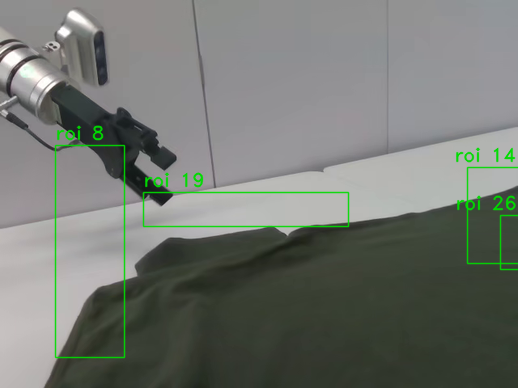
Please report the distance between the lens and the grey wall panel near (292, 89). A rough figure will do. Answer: 35in
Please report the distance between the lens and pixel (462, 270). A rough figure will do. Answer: 19in
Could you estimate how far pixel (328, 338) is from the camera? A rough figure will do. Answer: 16in
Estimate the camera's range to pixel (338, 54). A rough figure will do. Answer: 36in
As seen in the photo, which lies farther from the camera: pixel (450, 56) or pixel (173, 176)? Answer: Pixel (450, 56)
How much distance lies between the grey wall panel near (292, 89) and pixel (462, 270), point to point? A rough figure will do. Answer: 20in
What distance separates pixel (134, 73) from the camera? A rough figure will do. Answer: 31in
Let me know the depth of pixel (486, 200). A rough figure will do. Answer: 27in
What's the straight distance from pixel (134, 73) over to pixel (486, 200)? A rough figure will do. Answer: 22in
